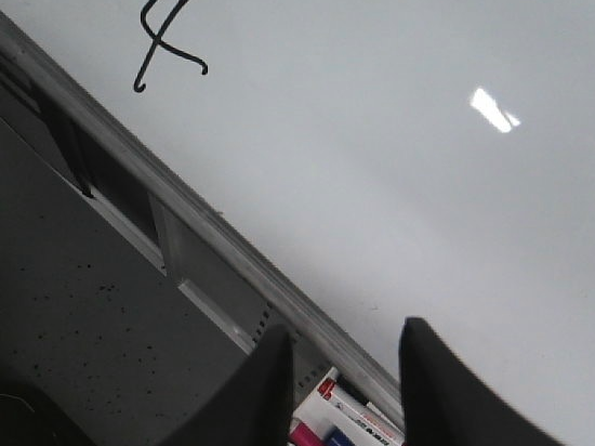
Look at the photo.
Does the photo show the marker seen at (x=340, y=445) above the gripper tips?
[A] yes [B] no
B
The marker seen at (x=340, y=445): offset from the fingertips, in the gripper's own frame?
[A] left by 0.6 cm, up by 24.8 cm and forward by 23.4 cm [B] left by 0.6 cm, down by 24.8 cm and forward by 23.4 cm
B
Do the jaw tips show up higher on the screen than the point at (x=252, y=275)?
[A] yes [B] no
B
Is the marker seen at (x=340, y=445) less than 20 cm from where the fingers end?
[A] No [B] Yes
A
